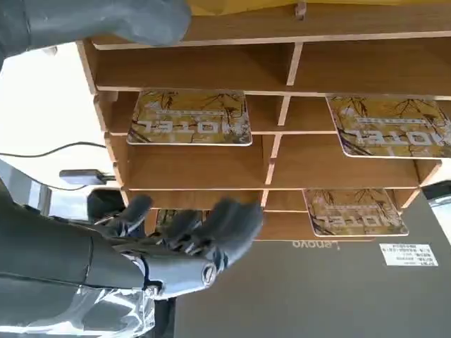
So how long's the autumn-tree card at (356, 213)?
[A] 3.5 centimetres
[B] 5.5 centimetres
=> B
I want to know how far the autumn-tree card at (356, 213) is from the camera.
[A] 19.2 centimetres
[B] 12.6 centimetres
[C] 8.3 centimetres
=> A
